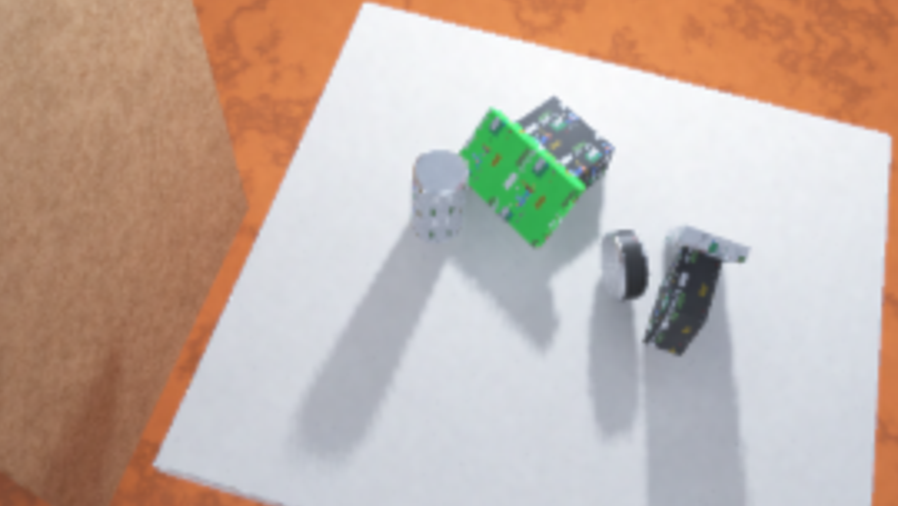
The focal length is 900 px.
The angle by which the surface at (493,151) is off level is 50 degrees.
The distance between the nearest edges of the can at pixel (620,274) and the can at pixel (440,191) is 17.4 centimeters.
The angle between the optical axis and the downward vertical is 29 degrees.
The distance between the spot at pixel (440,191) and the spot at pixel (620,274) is 23.1 centimeters.
